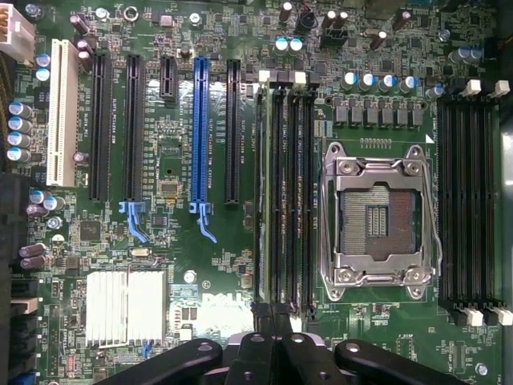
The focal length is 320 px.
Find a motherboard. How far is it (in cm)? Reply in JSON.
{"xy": [223, 156], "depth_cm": 20.5}
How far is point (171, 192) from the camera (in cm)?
20.2
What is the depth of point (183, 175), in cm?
20.3
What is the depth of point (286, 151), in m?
0.208
